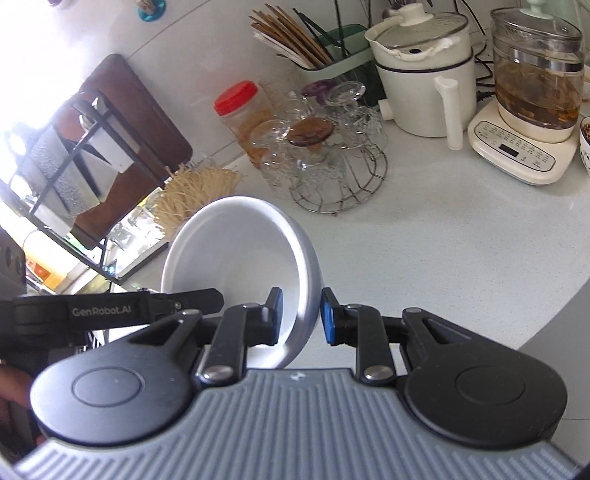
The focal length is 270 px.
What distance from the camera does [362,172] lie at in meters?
0.424

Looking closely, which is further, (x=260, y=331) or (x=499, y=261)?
(x=499, y=261)

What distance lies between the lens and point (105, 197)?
1.428ft

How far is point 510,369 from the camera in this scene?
0.153 ft

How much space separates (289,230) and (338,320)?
5.4 cm

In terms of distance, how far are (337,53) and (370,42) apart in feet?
0.396

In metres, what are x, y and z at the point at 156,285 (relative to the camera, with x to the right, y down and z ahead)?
(-0.288, 0.112, 0.489)

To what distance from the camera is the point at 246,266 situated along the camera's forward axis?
183mm

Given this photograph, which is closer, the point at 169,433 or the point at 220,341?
the point at 169,433

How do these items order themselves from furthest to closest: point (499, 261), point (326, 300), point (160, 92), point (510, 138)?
1. point (160, 92)
2. point (510, 138)
3. point (499, 261)
4. point (326, 300)

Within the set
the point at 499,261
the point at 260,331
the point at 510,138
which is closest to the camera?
the point at 260,331

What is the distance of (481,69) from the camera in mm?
460

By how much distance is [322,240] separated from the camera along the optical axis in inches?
15.19

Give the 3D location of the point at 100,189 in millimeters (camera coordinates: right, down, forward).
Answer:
(-382, -76, 420)

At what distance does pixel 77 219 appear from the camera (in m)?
0.485

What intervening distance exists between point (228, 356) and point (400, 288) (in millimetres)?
274

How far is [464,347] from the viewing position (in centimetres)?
5.9

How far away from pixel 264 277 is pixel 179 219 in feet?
0.954

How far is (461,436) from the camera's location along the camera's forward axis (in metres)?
0.033

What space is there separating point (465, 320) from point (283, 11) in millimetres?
556

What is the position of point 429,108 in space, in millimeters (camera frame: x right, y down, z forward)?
(198, -184, 354)

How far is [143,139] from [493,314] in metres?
0.620

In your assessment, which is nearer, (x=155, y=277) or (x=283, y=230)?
(x=283, y=230)
